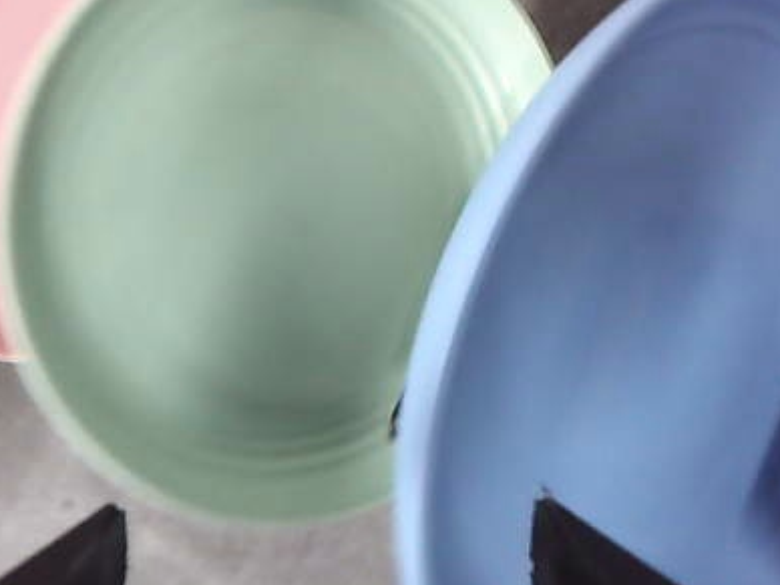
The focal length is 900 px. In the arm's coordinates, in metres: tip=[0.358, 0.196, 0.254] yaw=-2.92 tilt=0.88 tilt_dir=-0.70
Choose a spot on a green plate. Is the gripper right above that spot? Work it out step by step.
Green plate: at (250, 198)
Going straight down, the gripper lands at: (443, 543)
Error right in the image ≈ -0.107 m
Error up in the image ≈ 0.115 m
Image right, in the arm's axes = (cos(yaw), sin(yaw)) = (cos(-2.92), sin(-2.92)) = (-0.976, -0.220)
Image up, in the arm's axes = (-sin(yaw), cos(yaw)) = (0.220, -0.976)
Move = error right * image right + error up * image up = -0.107 * (-0.976, -0.220) + 0.115 * (0.220, -0.976) = (0.130, -0.089) m
New position = tip + move = (0.358, 0.196) + (0.130, -0.089) = (0.488, 0.107) m
Distance to move = sqrt(0.130^2 + (-0.089)^2) = 0.158 m
Lined up (within 0.02 m)? 0.158 >= 0.02, so no
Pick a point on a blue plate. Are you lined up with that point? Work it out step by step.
Blue plate: at (670, 320)
Going straight down, the gripper lands at: (443, 543)
Error right in the image ≈ 0.017 m
Error up in the image ≈ 0.057 m
Image right, in the arm's axes = (cos(yaw), sin(yaw)) = (cos(-2.92), sin(-2.92)) = (-0.976, -0.220)
Image up, in the arm's axes = (-sin(yaw), cos(yaw)) = (0.220, -0.976)
Move = error right * image right + error up * image up = 0.017 * (-0.976, -0.220) + 0.057 * (0.220, -0.976) = (-0.004, -0.059) m
New position = tip + move = (0.358, 0.196) + (-0.004, -0.059) = (0.354, 0.137) m
Distance to move = sqrt((-0.004)^2 + (-0.059)^2) = 0.059 m
Lined up (within 0.02 m)? 0.059 >= 0.02, so no
